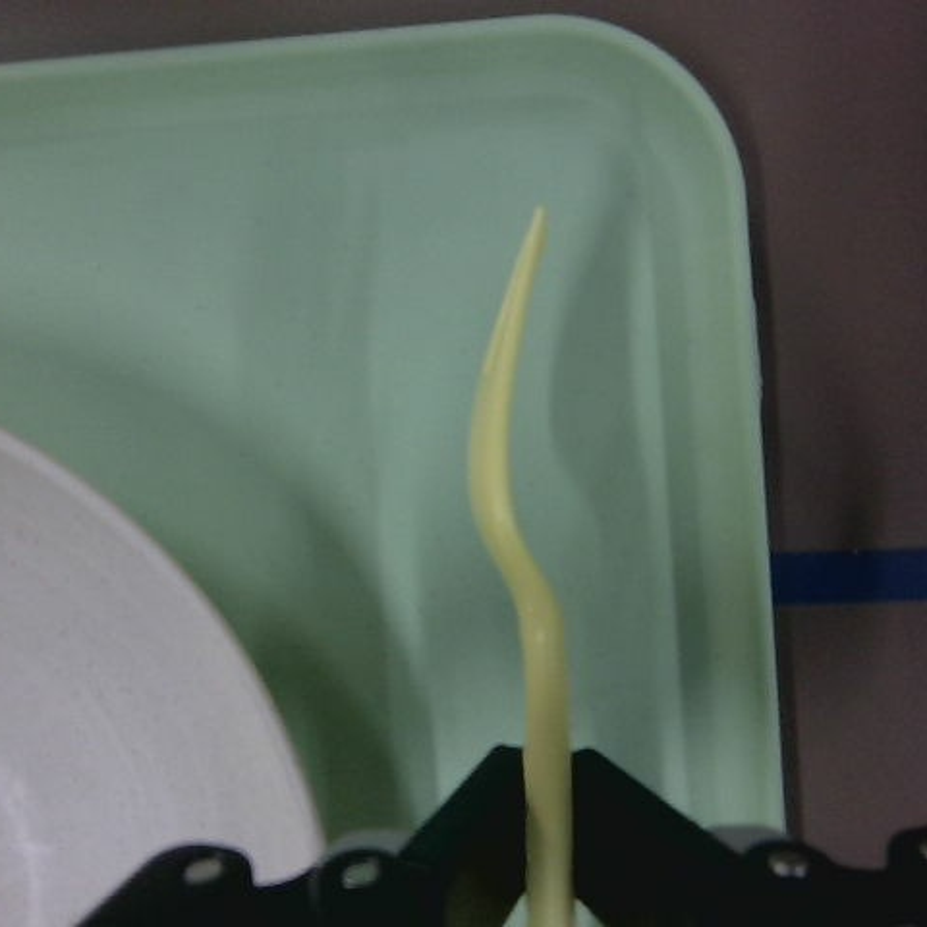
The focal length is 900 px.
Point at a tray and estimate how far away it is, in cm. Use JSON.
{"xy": [211, 269], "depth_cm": 17.2}
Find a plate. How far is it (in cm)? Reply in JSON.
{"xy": [66, 719], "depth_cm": 17.2}
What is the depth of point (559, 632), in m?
0.150
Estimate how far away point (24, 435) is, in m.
0.174
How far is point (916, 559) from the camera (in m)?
0.169
